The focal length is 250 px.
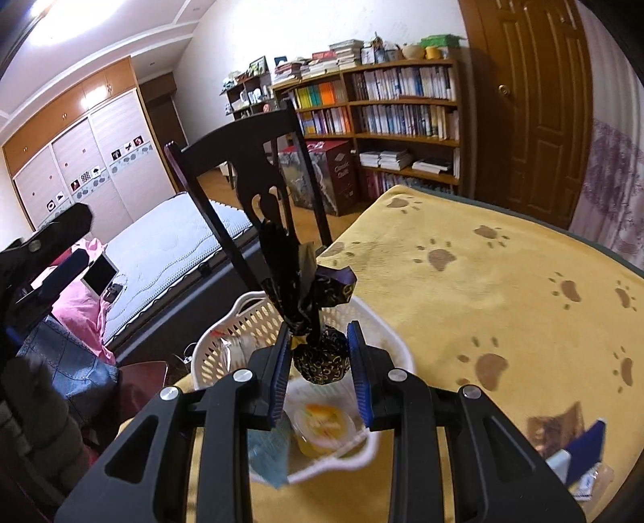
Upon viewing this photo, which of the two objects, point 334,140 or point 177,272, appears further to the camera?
point 334,140

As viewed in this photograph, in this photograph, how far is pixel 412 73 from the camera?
110.6cm

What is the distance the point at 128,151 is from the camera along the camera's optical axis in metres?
2.56

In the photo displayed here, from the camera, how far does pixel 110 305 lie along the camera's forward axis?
102.9cm

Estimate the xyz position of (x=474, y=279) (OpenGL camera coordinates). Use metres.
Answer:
(0.204, -0.019, -0.283)

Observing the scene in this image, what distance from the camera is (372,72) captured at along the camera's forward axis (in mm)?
1268

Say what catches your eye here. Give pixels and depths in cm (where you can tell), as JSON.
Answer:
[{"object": "dark blue packet", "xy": [585, 442]}, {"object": "white plastic basket", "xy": [389, 338], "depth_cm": 19.1}, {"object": "counter", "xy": [504, 290], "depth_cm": 25.8}, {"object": "pale blue packet", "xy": [268, 449], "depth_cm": 12.6}]

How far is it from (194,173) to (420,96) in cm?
140.1

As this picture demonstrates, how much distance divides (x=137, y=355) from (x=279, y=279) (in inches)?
50.77

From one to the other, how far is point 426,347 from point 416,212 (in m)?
0.25

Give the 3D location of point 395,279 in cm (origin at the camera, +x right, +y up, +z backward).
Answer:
(9.9, -1.9, -31.4)

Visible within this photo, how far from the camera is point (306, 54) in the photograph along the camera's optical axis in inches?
59.27

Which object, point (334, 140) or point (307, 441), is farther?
point (334, 140)

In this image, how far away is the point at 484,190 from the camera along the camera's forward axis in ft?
4.66

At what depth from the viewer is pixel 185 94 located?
343.0cm

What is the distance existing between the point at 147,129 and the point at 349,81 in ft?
10.42

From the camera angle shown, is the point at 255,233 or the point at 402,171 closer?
the point at 255,233

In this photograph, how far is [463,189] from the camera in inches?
55.35
